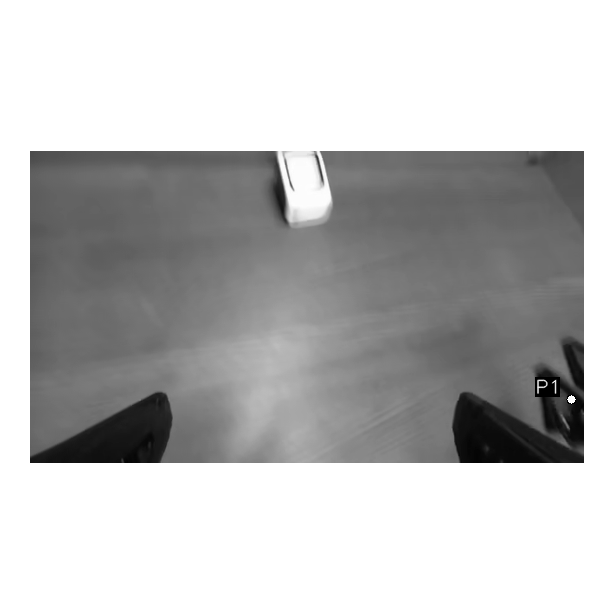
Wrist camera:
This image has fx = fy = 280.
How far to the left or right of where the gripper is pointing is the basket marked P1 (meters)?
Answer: right: 0.314
